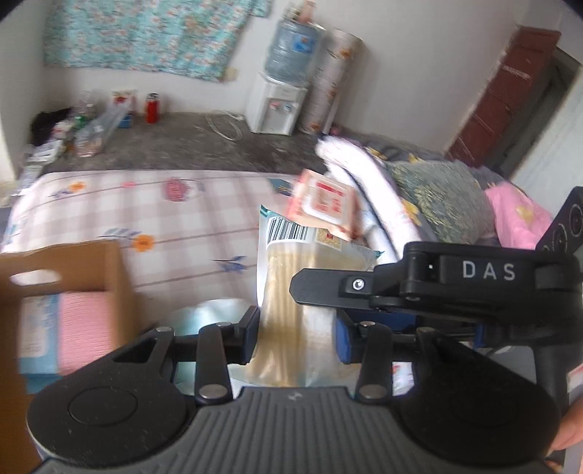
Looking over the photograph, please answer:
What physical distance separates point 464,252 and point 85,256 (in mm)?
339

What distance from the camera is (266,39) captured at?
1376 mm

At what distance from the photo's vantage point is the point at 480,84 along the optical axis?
6.218ft

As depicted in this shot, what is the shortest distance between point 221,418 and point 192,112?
198.8 cm

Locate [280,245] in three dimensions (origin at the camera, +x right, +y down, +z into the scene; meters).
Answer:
(-0.008, -0.005, 0.160)

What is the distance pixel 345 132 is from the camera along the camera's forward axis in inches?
80.04

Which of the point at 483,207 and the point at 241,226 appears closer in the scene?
the point at 241,226

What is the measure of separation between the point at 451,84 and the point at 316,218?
247.2 centimetres

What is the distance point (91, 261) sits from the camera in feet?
0.847

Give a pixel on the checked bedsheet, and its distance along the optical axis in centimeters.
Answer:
(164, 218), 43.4 centimeters

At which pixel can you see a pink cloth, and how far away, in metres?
(86, 327), 0.254 metres

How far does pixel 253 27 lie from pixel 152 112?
830 millimetres

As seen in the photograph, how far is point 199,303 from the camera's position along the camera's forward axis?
367mm

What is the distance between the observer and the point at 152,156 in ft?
4.222

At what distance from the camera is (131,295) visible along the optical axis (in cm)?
30.7

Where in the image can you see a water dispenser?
(277,106)

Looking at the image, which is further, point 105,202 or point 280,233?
point 105,202

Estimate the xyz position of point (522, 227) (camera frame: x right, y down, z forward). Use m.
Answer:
(0.652, -0.077, 0.590)

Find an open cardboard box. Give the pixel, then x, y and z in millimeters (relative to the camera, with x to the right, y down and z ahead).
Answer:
(91, 262), at (-235, 9, 260)

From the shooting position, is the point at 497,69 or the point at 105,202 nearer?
the point at 105,202

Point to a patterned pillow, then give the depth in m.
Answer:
[436, 200], 0.582 m

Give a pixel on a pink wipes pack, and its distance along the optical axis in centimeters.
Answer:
(322, 204), 49.8 centimeters

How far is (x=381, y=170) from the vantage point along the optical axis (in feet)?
1.903
